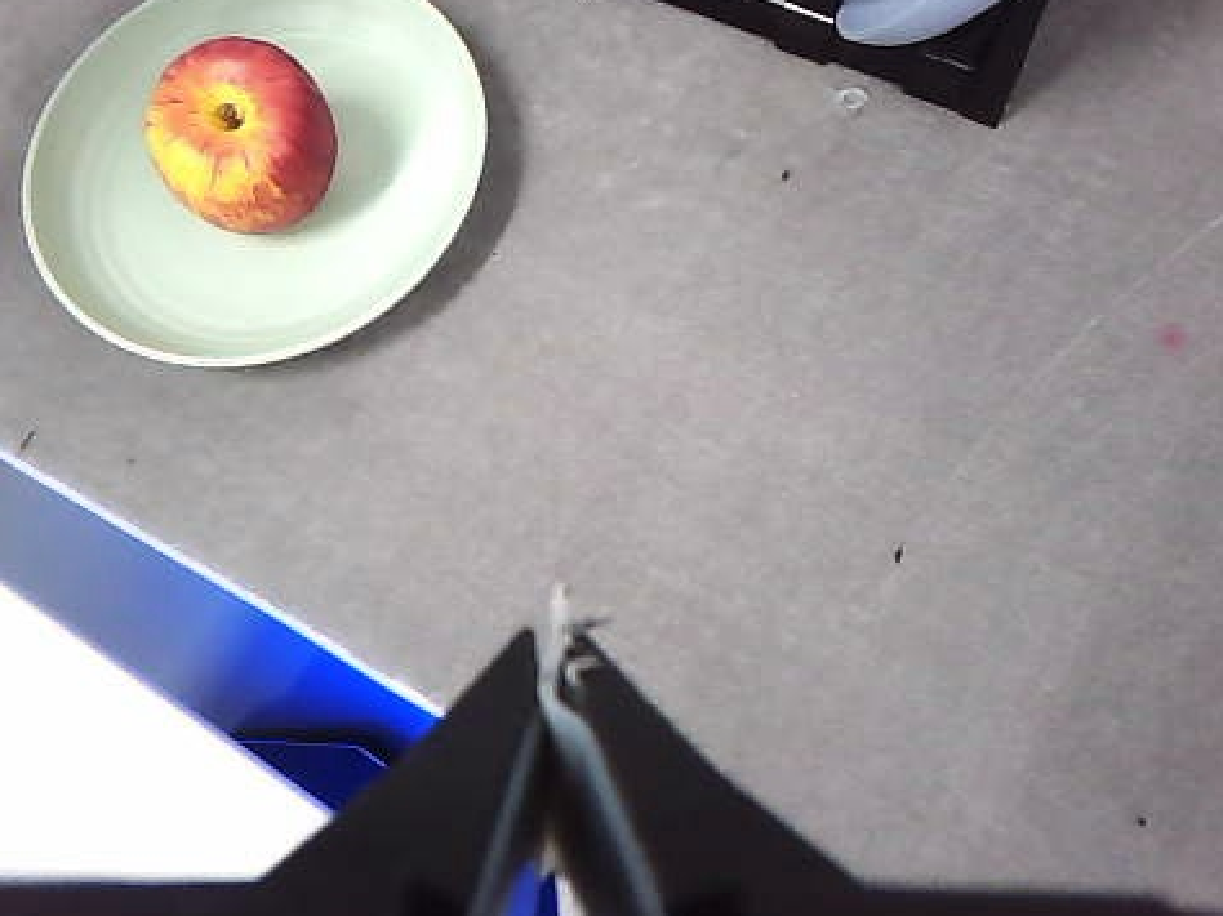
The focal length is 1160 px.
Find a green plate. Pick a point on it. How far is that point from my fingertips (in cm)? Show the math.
Where the fingertips would meet: at (553, 659), depth ≈ 13.4 cm
Green plate: at (367, 156), depth ≈ 50.7 cm
Forward = object depth - fingertip depth = 50.7 - 13.4 = 37.3 cm
Right of the fingertips ≈ -8.1 cm
Down from the fingertips ≈ -14.7 cm
Straight-line distance = sqrt(forward^2 + right^2 + down^2) = sqrt(37.3^2 + (-8.1)^2 + (-14.7)^2) = 40.9 cm
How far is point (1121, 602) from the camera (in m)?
0.404
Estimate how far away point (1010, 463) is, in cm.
42.6
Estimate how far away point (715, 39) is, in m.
0.507
